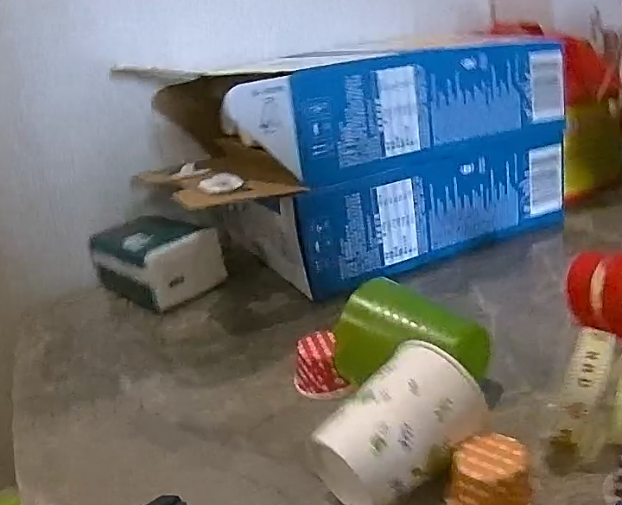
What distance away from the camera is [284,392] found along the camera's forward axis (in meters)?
0.457

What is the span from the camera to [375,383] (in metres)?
0.339

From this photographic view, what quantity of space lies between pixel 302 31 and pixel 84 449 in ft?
1.853

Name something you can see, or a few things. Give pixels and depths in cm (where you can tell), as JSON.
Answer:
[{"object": "green cup", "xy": [409, 328]}, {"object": "white leaf-print paper cup", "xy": [396, 428], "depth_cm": 31.1}]

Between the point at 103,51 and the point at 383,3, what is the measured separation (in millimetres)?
370

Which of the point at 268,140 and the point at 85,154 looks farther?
the point at 85,154

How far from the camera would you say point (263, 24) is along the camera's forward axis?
2.491 ft

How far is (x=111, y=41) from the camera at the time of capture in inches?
26.82

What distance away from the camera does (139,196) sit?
742 mm

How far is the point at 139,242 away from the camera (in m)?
0.644

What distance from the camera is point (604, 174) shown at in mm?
736

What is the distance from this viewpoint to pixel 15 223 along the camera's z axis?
67.8 cm

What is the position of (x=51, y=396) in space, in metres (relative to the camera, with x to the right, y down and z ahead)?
(-0.226, 0.115, 0.513)

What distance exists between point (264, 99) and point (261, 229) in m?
0.175

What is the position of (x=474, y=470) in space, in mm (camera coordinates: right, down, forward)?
(81, 109, 301)

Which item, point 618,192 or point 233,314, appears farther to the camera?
point 618,192

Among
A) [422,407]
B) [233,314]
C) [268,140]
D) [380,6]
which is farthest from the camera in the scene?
[380,6]

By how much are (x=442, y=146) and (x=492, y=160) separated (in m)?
0.065
